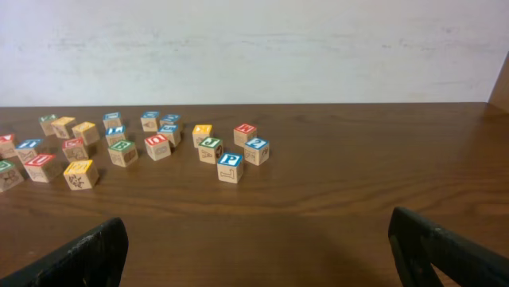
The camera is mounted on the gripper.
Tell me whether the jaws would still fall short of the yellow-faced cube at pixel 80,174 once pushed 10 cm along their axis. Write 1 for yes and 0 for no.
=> 1
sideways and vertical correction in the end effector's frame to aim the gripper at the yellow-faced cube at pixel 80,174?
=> 23.7 cm left; 11.5 cm down
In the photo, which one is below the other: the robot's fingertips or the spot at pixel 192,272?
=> the spot at pixel 192,272
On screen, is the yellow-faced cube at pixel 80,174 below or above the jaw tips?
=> above
